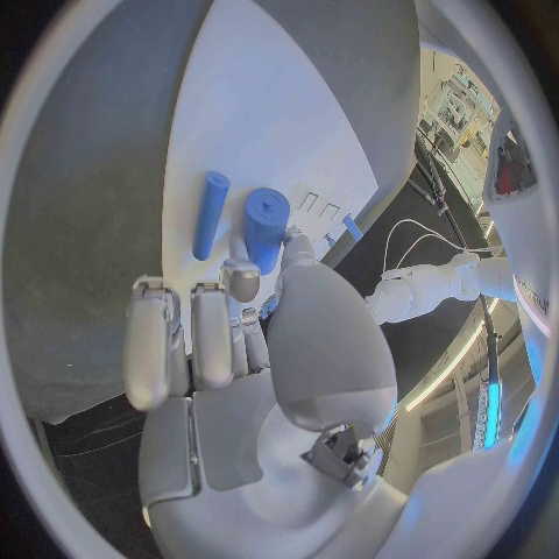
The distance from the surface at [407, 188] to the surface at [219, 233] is 83.0 centimetres.
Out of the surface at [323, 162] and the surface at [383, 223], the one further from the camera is the surface at [383, 223].
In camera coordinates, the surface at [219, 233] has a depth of 12.2 centimetres.
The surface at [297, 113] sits 8.1 centimetres from the camera.
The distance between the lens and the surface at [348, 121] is 11.0 centimetres.
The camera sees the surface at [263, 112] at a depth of 7.0 centimetres.
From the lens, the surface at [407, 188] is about 52.3 centimetres away.
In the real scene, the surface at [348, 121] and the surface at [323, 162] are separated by 4.3 centimetres, point to point.
